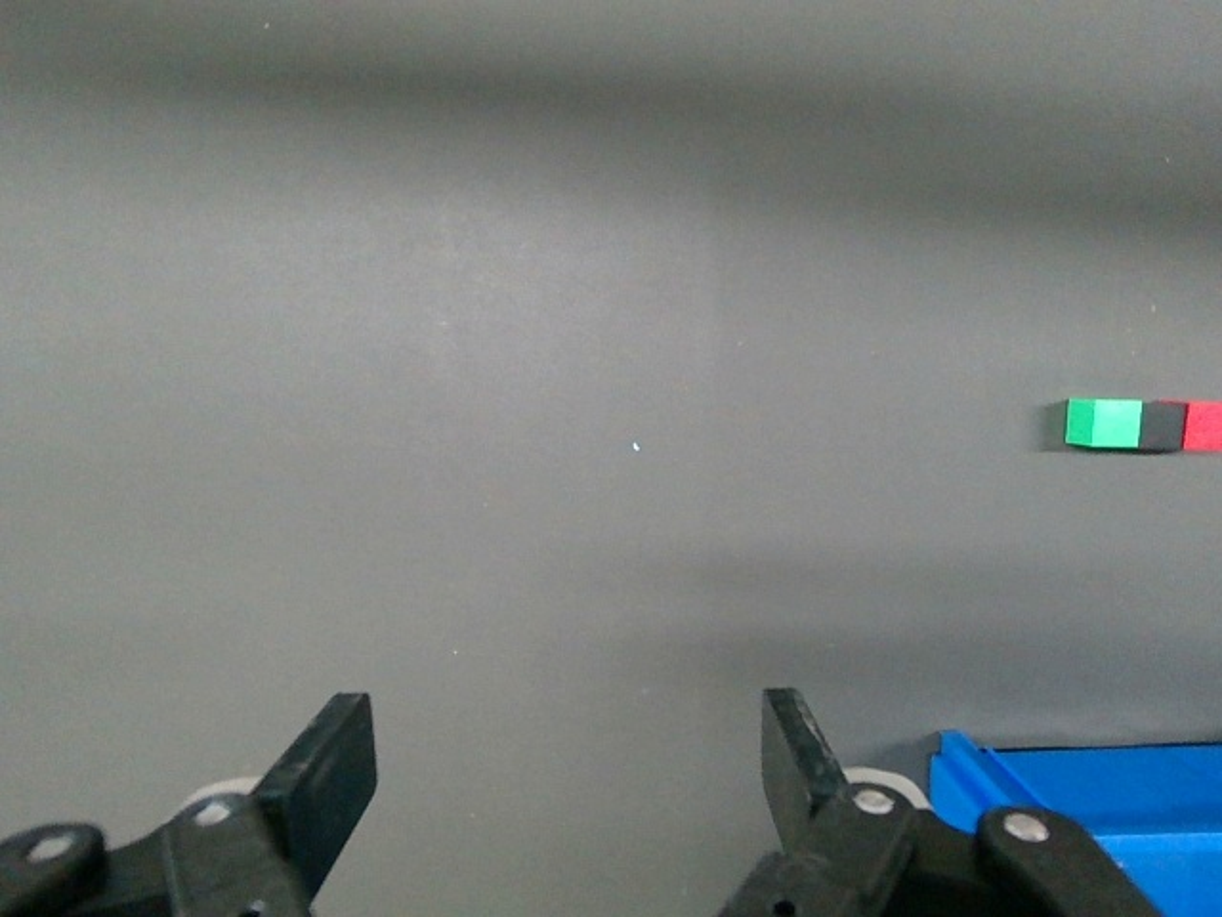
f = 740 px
What width must the gripper clear to close on the green cube, in meters? Leave out the unit. -> 0.037
How far from the camera would you say the green cube is, in meters? Leave out the unit. -> 0.560
